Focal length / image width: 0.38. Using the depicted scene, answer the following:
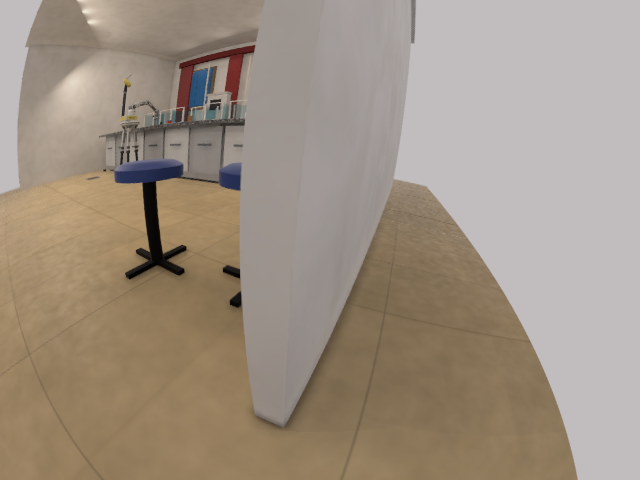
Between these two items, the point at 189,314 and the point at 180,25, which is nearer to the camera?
the point at 189,314

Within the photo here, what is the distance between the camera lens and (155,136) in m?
3.101

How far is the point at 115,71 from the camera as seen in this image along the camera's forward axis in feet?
11.548

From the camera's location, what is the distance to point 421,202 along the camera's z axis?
358.9 centimetres

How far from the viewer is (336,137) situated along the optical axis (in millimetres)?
342

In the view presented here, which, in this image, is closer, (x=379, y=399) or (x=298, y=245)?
(x=298, y=245)

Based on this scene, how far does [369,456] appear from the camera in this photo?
0.403m

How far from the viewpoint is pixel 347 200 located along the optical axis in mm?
528

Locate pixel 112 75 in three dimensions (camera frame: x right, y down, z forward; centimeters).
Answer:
(-516.3, -409.3, 349.8)

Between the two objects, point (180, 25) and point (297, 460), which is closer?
point (297, 460)

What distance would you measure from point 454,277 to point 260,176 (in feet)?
4.585

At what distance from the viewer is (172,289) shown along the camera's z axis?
895 mm

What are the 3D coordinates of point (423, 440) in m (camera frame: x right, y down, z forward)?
(0.263, 0.510, 0.434)

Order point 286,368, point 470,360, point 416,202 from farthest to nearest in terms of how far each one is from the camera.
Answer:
point 416,202 > point 470,360 > point 286,368

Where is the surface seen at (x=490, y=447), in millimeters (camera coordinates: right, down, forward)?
(460, 560, 371)

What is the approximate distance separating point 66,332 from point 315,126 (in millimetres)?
1050

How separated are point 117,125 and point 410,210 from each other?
6.993 metres

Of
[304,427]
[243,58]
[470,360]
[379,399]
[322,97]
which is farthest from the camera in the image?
[243,58]

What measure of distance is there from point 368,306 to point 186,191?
248.8 centimetres

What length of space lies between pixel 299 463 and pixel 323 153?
611 mm

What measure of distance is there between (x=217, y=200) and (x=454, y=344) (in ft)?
7.482

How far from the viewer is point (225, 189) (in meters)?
2.773

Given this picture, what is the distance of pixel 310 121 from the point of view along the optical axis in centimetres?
24.0
